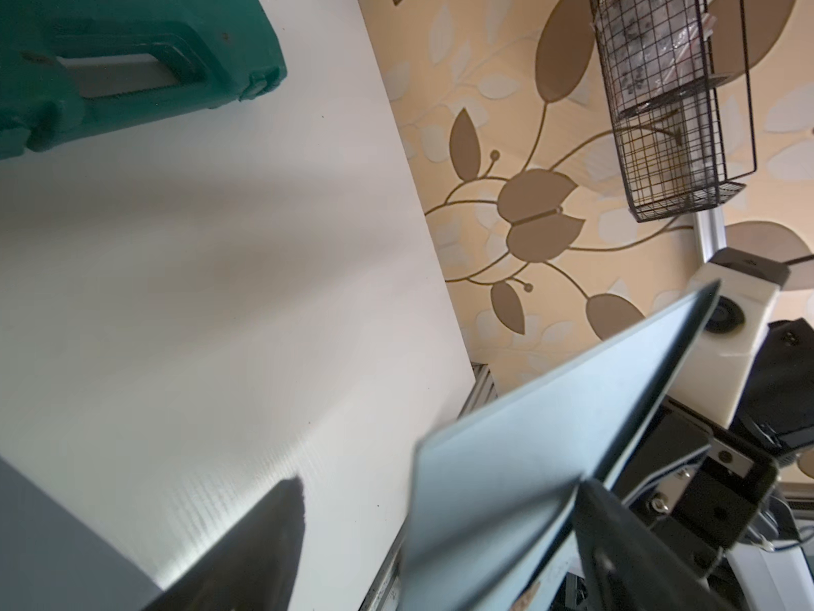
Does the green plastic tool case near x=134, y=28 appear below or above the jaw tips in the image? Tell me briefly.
In the image, the green plastic tool case near x=134, y=28 is above the jaw tips.

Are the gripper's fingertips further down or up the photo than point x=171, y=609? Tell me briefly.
The gripper's fingertips are further up in the photo.

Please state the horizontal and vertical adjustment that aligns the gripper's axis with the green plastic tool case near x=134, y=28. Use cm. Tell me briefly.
Approximately 18.1 centimeters left and 13.4 centimeters up.

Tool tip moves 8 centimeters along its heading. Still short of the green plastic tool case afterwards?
yes

